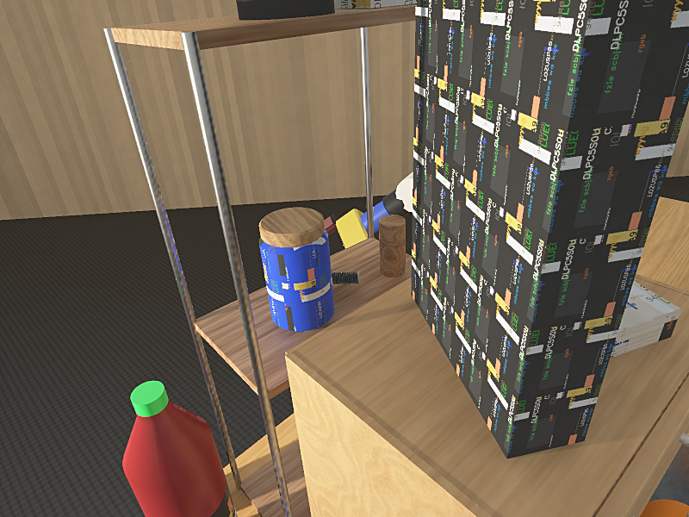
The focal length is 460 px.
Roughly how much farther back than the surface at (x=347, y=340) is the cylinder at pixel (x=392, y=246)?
Around 0.165 meters
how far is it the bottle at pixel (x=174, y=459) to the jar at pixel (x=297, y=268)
Around 0.215 meters
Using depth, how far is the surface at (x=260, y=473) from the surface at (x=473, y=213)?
Around 0.575 meters
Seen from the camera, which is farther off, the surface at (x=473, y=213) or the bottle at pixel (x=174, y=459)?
The bottle at pixel (x=174, y=459)
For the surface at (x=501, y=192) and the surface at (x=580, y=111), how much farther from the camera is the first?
Around 0.062 meters
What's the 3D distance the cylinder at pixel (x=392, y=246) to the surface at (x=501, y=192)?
Around 0.316 meters
